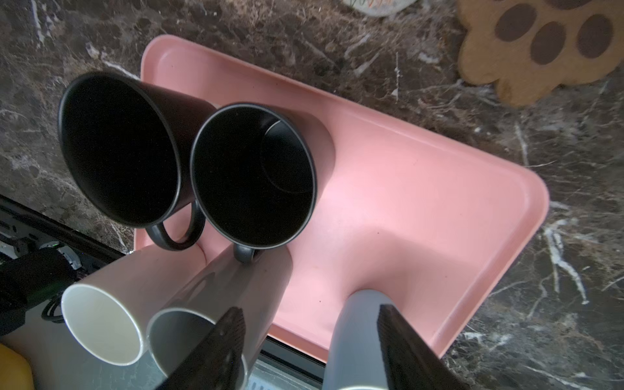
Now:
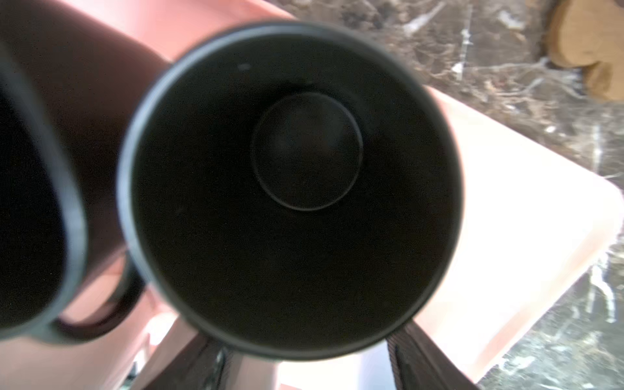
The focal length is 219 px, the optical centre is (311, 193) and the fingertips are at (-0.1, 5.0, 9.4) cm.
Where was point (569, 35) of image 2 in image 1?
[468, 65]
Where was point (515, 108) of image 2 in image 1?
[444, 116]
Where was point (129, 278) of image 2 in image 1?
[194, 222]
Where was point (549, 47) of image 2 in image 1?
[460, 73]
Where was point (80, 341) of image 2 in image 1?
[174, 247]
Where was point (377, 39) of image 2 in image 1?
[337, 80]
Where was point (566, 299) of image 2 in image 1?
[530, 277]
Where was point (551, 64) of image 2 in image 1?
[466, 83]
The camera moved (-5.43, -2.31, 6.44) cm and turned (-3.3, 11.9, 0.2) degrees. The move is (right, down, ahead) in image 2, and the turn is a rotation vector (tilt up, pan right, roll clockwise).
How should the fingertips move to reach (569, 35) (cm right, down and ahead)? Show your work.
Match in image 1: (468, 65)
Lens distortion: small
With the camera's turn undone = (468, 65) rotated by (3.3, -11.9, -0.2) degrees = (411, 63)
Shift in x = 411 - 569 = -158 px
Pixels from centre = 411 - 311 = 100 px
Depth = (focal length * move right - pixels from centre * move ahead) / shift = (219 * (-5.43) - 100 * 6.44) / (-158) = (-1189.17 - 644) / (-158) = -1833.17 / (-158) = 11.6 cm
Right of the camera ≈ 13.7 cm
Down from the camera ≈ -7.9 cm
Offset = (right, down, depth) - fingertips = (13.7, -7.9, 11.6) - (-0.1, 5.0, 9.4) = (13.8, -12.9, 2.2) cm
Would closing now pinch that exact spot? no
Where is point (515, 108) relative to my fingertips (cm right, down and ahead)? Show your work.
Match in image 1: (444, 116)
Lens distortion: small
With the camera's turn undone = (444, 116) rotated by (3.3, -11.9, -0.2) degrees = (390, 109)
Shift in x = 390 - 515 = -125 px
Pixels from centre = 390 - 311 = 79 px
Depth = (focal length * move right - pixels from centre * move ahead) / shift = (219 * (-5.43) - 79 * 6.44) / (-125) = (-1189.17 - 508.76) / (-125) = -1697.93 / (-125) = 13.6 cm
Right of the camera ≈ 12.7 cm
Down from the camera ≈ -5.0 cm
Offset = (right, down, depth) - fingertips = (12.7, -5.0, 13.6) - (-0.1, 5.0, 9.4) = (12.8, -10.0, 4.2) cm
Would closing now pinch that exact spot? no
